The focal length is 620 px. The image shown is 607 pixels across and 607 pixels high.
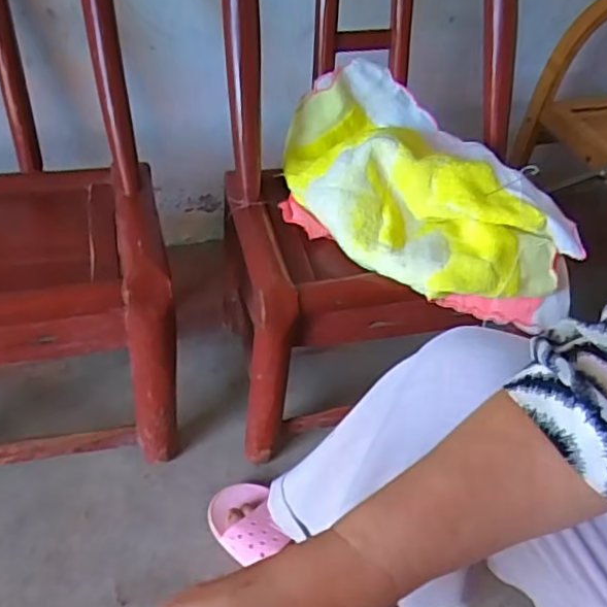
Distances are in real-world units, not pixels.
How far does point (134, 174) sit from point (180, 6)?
10.51 inches

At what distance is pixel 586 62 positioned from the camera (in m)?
1.035

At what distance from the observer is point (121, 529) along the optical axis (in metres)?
0.749

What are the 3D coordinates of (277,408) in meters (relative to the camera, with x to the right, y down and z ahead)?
(-0.032, 0.129, 0.759)

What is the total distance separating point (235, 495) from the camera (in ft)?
2.544

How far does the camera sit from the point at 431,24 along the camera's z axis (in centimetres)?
99.3

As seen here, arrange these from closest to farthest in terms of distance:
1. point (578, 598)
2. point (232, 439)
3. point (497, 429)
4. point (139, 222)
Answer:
point (497, 429), point (578, 598), point (139, 222), point (232, 439)

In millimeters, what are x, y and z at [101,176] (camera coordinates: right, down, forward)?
(-251, -157, 763)

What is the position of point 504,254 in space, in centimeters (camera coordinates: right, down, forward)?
(21.3, -5.2, 65.3)

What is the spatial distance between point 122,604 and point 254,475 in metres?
0.221

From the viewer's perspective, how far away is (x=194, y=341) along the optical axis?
3.236 ft

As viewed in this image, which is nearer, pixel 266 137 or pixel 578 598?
pixel 578 598

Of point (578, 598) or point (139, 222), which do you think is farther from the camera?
point (139, 222)

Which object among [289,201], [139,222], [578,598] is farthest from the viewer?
[289,201]

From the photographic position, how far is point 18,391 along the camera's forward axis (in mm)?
862

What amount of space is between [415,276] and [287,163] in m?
0.237

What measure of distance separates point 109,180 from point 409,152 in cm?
36.7

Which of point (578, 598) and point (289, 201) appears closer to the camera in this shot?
point (578, 598)

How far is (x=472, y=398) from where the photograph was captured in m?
0.379

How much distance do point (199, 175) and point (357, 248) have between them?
422 millimetres

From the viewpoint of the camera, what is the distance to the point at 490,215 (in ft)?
2.160

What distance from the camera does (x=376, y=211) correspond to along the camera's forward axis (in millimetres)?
698

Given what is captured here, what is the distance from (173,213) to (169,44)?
30.7 cm
